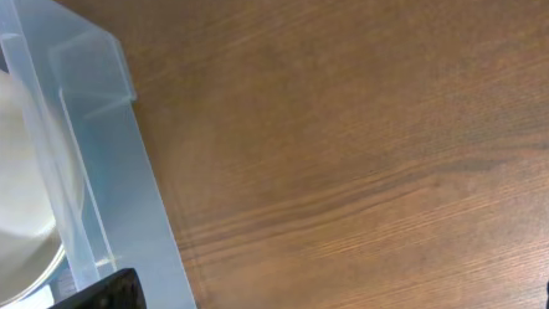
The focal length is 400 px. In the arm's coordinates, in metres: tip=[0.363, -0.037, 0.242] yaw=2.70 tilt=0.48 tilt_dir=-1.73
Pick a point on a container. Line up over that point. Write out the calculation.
Container: at (10, 29)
Going straight down, the gripper lands at: (380, 193)
Gap right in the picture ≈ -0.227 m
Gap up in the picture ≈ 0.110 m
Picture right, in the arm's axes = (cos(yaw), sin(yaw)) = (cos(2.70), sin(2.70)) = (-0.904, 0.427)
Picture up, in the arm's axes = (-sin(yaw), cos(yaw)) = (-0.427, -0.904)
Move = gap right * picture right + gap up * picture up = -0.227 * (-0.904, 0.427) + 0.110 * (-0.427, -0.904) = (0.158, -0.196) m
Target = tip + move = (0.363, -0.037) + (0.158, -0.196) = (0.521, -0.233) m
Length of the move = sqrt(0.158^2 + (-0.196)^2) = 0.252 m
Lined up before the move (within 0.02 m)? 0.252 >= 0.02, so no
